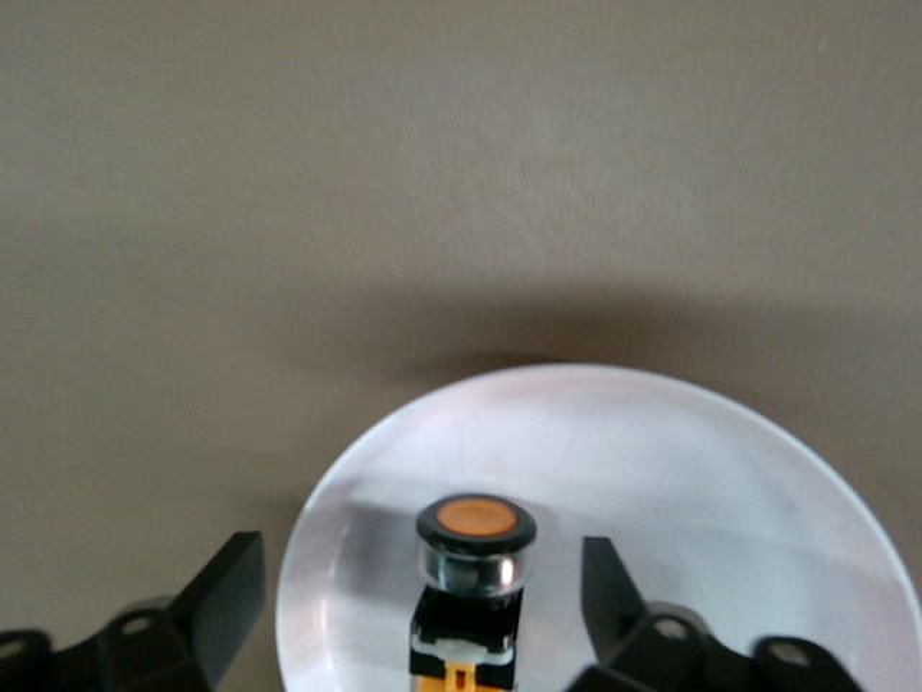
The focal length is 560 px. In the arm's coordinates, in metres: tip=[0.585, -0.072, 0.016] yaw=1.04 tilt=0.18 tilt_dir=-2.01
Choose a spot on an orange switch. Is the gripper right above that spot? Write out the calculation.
Orange switch: at (474, 578)
Spot straight below the gripper: (428, 551)
Gap right in the picture ≈ 0.016 m
Gap up in the picture ≈ 0.001 m
Picture right, in the arm's axes = (cos(yaw), sin(yaw)) = (cos(1.04), sin(1.04)) = (0.506, 0.862)
Picture up, in the arm's axes = (-sin(yaw), cos(yaw)) = (-0.862, 0.506)
Move = gap right * picture right + gap up * picture up = 0.016 * (0.506, 0.862) + 0.001 * (-0.862, 0.506) = (0.007, 0.014) m
Target = tip + move = (0.585, -0.072) + (0.007, 0.014) = (0.592, -0.058) m
Distance to move = sqrt(0.007^2 + 0.014^2) = 0.016 m
Lined up (within 0.02 m)? 0.016 < 0.02, so yes
